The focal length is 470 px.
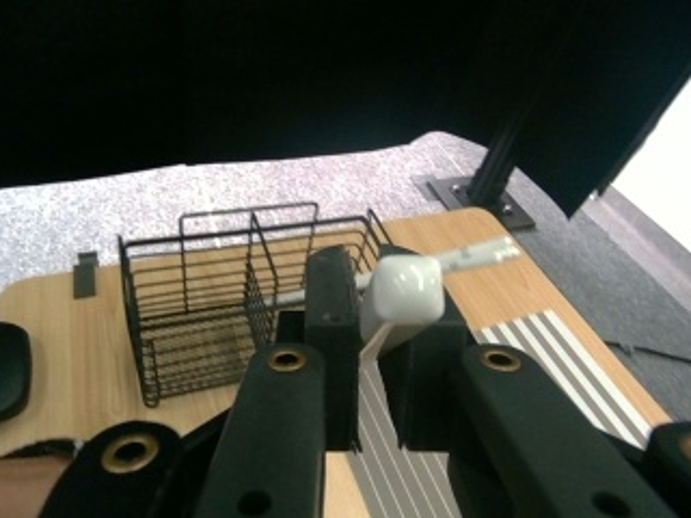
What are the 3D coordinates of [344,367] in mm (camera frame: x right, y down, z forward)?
(0, 18, 78)

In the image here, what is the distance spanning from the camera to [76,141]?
1.102 meters

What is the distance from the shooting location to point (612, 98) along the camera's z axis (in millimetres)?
1262

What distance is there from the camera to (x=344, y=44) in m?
1.195

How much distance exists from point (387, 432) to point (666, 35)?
1.220m

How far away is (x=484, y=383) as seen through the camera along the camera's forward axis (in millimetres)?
66

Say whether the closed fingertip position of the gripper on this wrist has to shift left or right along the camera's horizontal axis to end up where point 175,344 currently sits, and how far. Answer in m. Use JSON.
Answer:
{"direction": "left", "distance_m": 0.162}

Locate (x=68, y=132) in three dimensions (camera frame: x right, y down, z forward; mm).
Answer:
(-661, -301, 1078)

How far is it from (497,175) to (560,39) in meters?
0.447

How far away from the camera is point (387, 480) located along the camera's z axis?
389mm

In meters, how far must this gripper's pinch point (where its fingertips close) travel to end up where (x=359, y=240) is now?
0.468

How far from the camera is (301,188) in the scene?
5.349ft

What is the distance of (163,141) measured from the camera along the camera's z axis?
1.199 meters

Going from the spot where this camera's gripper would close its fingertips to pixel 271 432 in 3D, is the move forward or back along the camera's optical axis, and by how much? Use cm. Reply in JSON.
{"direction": "back", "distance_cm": 5.7}

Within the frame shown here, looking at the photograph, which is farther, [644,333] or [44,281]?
[644,333]

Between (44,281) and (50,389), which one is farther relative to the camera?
(44,281)

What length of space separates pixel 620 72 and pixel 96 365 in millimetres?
1355

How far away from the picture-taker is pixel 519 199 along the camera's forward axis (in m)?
1.787

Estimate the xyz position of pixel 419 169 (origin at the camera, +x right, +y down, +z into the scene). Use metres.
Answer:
(0.287, -0.348, 1.843)

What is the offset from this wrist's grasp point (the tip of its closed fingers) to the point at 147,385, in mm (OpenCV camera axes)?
(-175, 104, 287)

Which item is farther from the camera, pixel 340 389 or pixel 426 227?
pixel 426 227

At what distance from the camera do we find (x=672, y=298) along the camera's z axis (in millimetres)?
1552

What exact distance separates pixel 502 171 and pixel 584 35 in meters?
0.457

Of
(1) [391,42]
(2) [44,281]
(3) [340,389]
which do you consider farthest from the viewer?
(1) [391,42]

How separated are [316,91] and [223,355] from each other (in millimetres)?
999

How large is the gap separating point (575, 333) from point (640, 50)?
0.984 m

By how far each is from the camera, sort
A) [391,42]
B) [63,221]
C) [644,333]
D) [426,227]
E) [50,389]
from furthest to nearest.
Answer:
[644,333] → [63,221] → [391,42] → [426,227] → [50,389]
